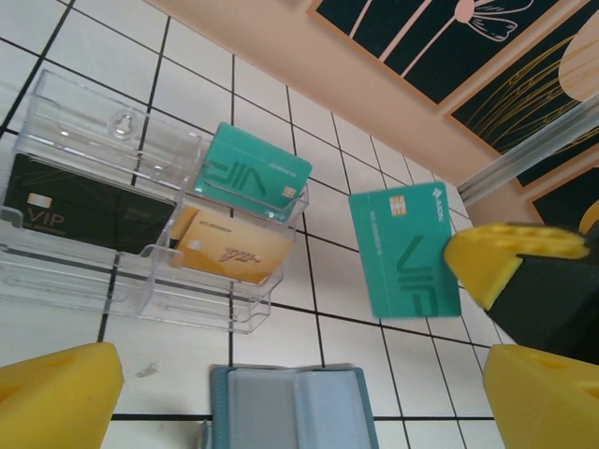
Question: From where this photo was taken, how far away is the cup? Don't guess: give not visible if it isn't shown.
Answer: not visible

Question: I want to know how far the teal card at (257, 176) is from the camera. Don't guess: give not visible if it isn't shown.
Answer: 29 cm

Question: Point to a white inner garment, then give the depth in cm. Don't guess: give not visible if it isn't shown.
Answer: not visible

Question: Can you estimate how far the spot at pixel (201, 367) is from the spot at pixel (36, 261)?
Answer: 14 cm

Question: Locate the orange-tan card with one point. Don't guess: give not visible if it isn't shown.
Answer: (233, 253)

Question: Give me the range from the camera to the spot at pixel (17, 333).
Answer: 22 cm

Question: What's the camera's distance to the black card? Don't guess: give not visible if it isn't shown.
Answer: 23 cm

